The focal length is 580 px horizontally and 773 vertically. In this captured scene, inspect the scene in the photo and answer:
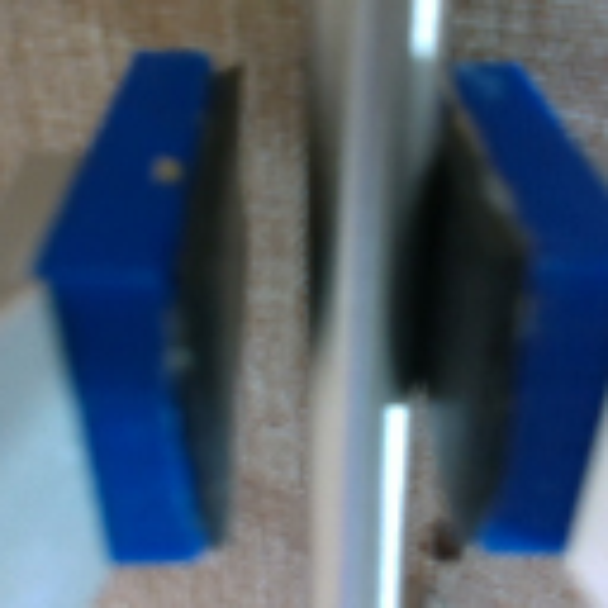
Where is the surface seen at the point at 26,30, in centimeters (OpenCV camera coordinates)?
(-4.0, -2.9, 8.5)

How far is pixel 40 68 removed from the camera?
0.086m

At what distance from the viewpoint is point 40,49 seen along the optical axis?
85mm

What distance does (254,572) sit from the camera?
0.357ft

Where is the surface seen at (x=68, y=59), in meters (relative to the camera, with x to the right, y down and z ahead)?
(-0.034, -0.026, 0.085)

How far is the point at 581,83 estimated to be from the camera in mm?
75

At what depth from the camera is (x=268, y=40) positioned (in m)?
0.080

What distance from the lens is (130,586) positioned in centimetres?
11.6

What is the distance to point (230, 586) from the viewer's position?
0.110 metres

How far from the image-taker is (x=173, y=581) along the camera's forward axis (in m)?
0.113
